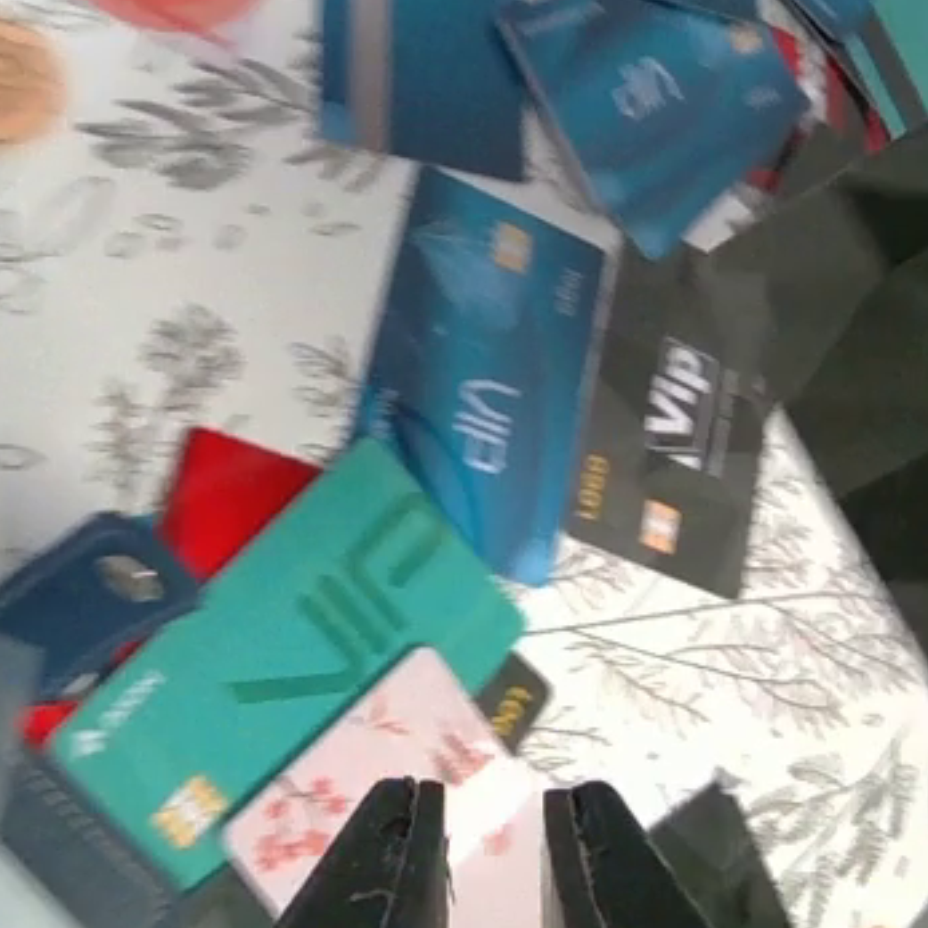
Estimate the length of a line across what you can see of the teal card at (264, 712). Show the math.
Physical span ≈ 8.4 cm
Opposite edges: (134, 838), (452, 532)
Span in the image = √((452 − 134)² + (838 − 532)²) = 441 px
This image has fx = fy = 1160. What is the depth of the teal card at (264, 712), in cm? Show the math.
Distance from the camera = focal length × physical span ÷ span in the image = 1160 × 8.4 ÷ 441 = 22.1 cm
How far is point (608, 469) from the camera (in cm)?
26.9
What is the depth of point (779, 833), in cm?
27.1
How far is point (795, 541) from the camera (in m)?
0.294
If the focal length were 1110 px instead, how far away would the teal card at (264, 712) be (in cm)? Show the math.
Distance from the camera = focal length × physical span ÷ span in the image = 1110 × 8.4 ÷ 441 = 21.1 cm
